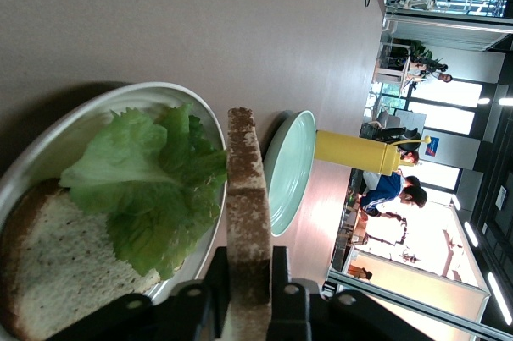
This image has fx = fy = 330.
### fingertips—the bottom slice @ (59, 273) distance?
0.106 metres

